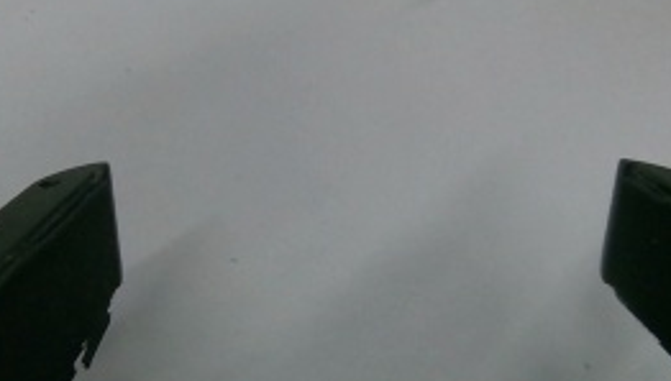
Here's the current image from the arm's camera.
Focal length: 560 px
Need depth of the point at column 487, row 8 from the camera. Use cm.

about 16.0 cm

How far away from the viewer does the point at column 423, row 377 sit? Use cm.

about 10.9 cm

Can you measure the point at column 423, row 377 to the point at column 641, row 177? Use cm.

about 5.4 cm

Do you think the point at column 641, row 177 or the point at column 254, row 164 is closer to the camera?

the point at column 641, row 177

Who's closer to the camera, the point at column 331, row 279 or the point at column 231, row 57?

the point at column 331, row 279

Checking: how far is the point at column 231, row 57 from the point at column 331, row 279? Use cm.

about 6.5 cm

